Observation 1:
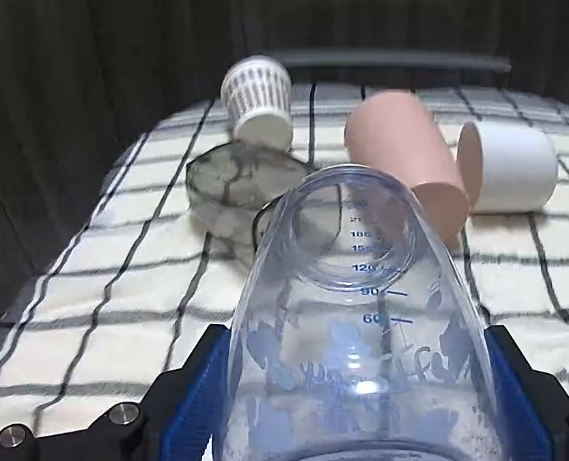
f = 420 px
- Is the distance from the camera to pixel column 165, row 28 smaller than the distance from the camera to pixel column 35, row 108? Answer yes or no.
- No
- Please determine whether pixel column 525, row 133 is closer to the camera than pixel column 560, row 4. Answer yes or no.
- Yes
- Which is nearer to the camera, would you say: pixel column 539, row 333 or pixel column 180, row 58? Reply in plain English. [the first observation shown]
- Of pixel column 539, row 333 and pixel column 180, row 58, the camera is closer to pixel column 539, row 333.
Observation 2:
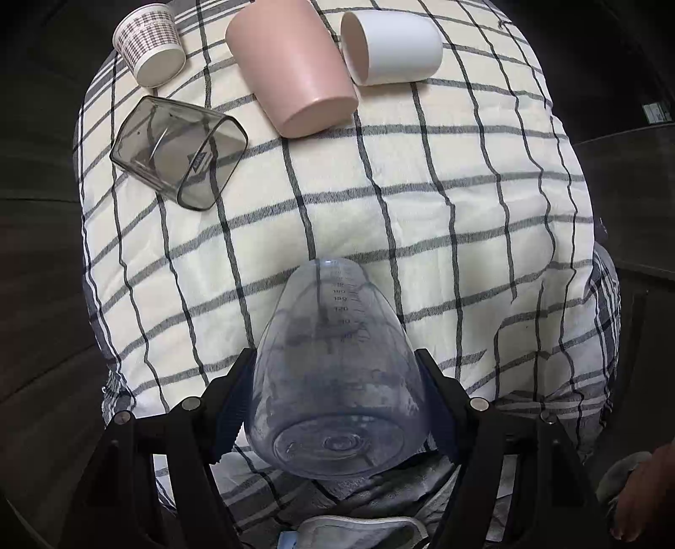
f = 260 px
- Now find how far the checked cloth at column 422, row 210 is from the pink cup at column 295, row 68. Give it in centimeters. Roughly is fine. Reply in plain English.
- The vector from the pink cup at column 295, row 68 to the checked cloth at column 422, row 210 has a length of 14 centimeters.
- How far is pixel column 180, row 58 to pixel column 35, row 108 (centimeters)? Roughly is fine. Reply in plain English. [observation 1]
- The distance from pixel column 180, row 58 to pixel column 35, row 108 is 35 centimeters.
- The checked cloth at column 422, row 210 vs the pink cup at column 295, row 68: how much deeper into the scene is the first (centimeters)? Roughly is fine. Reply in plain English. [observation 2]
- The depth of the checked cloth at column 422, row 210 minus the depth of the pink cup at column 295, row 68 comes out to 7 centimeters.
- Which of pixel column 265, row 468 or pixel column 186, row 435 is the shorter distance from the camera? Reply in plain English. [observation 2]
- Of pixel column 265, row 468 and pixel column 186, row 435, the one in front from the camera's view is pixel column 186, row 435.
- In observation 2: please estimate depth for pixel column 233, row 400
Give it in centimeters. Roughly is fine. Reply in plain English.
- Pixel column 233, row 400 is at a depth of 8 centimeters.
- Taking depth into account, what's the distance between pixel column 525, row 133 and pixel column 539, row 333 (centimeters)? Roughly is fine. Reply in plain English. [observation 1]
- The Euclidean distance from pixel column 525, row 133 to pixel column 539, row 333 measures 14 centimeters.
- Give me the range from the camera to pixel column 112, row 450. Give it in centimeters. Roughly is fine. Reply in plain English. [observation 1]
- Pixel column 112, row 450 has a depth from the camera of 7 centimeters.
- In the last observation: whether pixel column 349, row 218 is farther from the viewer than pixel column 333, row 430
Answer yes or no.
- Yes
